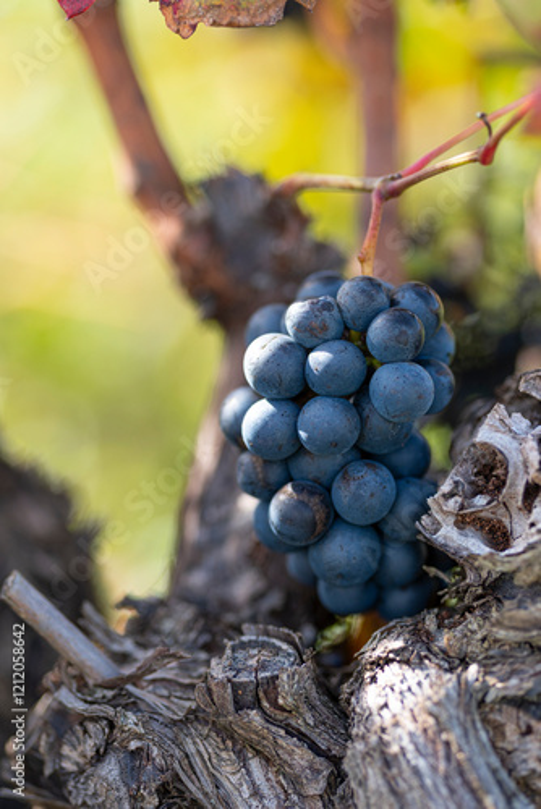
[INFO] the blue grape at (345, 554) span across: 1.6 centimeters
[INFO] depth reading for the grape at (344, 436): 23.2 centimeters
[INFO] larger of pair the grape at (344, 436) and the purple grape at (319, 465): the grape
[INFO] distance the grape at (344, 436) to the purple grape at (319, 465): 1.2 centimeters
